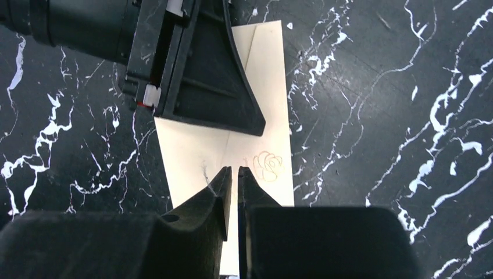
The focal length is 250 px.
**Exercise: find the lateral displacement from the fingertips to the drawn rose seen at (268, 165).**
right: 2.6 centimeters

**How far is the drawn rose seen at (268, 165) in front of your fingers, counting only the direction they point?**
3.7 centimeters

